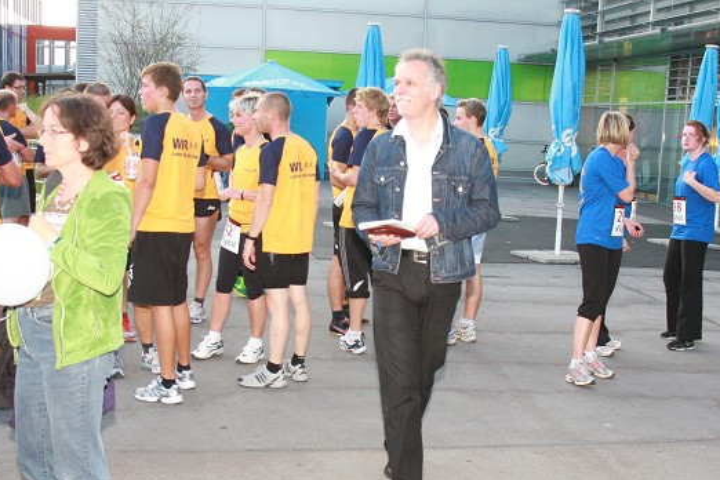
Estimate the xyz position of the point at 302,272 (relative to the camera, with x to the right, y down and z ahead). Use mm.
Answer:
(-402, 229, 7085)

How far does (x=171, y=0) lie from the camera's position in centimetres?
2952

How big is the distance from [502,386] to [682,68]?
63.2 ft

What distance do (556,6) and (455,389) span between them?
2647 cm

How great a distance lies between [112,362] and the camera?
387cm

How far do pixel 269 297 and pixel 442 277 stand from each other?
2.68 meters

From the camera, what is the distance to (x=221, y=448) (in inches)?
218

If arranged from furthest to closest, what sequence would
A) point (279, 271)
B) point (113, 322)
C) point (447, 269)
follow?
point (279, 271) > point (447, 269) > point (113, 322)

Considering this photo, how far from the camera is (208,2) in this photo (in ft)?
97.4

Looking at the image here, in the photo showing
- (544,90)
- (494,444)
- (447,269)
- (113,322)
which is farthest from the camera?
(544,90)

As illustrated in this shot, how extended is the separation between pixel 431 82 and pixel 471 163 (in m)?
0.41

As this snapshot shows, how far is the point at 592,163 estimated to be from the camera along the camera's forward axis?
24.2 ft

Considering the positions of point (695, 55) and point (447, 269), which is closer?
point (447, 269)

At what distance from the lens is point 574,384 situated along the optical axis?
722 centimetres

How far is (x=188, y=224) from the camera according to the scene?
6517 millimetres

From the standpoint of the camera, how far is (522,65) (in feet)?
103

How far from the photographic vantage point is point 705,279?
1304 centimetres

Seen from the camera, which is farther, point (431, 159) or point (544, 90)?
point (544, 90)

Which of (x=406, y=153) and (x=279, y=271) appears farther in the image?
(x=279, y=271)

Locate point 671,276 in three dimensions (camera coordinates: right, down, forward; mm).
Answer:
(2717, 321, 8829)

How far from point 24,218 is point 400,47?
22780 mm

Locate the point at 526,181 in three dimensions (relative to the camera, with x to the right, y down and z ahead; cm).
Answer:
(522, -183, 3195)

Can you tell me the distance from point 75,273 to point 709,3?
73.4 ft
